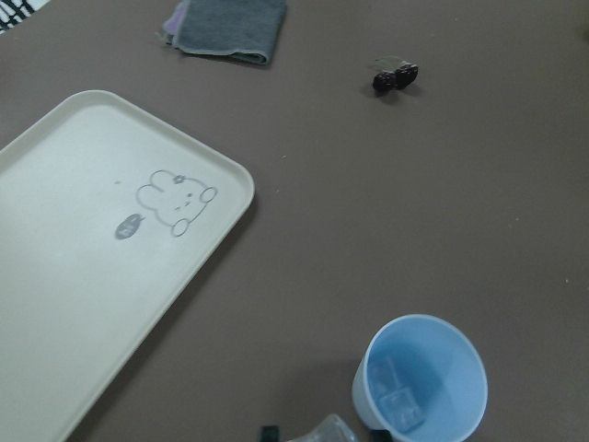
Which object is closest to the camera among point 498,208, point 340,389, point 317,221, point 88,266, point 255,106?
point 340,389

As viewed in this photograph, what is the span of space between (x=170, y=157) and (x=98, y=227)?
0.10m

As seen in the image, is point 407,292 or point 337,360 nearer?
point 337,360

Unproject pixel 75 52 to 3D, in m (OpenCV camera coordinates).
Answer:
(-0.245, -0.190, 0.475)

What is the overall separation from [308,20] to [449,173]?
268 mm

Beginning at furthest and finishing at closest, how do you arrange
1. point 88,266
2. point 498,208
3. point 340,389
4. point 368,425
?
1. point 498,208
2. point 88,266
3. point 340,389
4. point 368,425

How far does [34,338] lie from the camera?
326mm

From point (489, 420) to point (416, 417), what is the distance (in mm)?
65

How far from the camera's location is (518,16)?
587 millimetres

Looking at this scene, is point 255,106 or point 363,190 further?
point 255,106

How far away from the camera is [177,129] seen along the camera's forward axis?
1.436 ft

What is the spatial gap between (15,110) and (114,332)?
26.1 centimetres

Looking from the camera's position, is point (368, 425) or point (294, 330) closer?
point (368, 425)

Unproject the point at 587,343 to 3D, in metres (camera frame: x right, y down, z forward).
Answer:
(0.252, 0.103, 0.366)

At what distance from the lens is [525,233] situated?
415 millimetres

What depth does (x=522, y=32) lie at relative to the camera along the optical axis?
570mm

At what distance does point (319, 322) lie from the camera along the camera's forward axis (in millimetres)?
353

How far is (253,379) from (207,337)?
0.05 meters

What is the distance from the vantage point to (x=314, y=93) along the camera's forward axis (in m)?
0.48

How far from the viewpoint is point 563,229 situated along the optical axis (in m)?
0.42

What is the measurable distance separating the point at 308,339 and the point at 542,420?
0.19 m

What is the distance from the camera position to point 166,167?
1.351 ft

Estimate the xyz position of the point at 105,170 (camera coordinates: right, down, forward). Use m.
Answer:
(-0.179, -0.050, 0.403)
